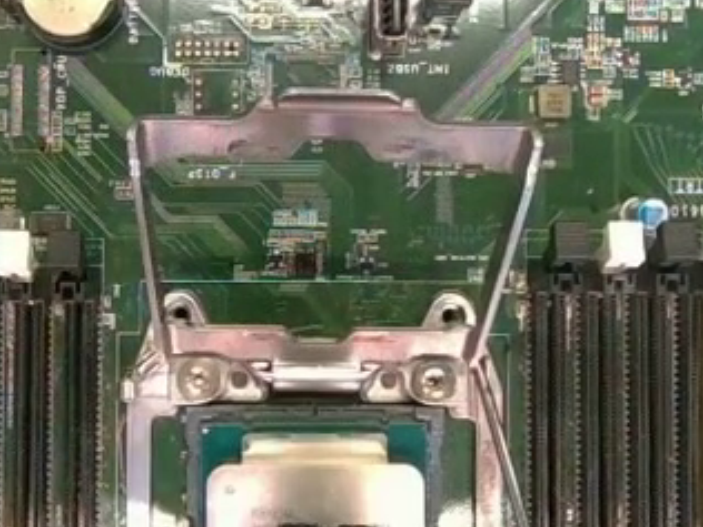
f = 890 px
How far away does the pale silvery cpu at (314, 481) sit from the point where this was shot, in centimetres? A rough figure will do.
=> About 17 centimetres
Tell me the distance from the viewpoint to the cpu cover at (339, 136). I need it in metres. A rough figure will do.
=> About 0.17 metres
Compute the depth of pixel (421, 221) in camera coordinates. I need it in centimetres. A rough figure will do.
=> About 18 centimetres
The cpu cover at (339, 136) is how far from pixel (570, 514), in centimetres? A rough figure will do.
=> About 9 centimetres
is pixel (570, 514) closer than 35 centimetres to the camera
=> Yes
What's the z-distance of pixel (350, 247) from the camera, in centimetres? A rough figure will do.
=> About 18 centimetres
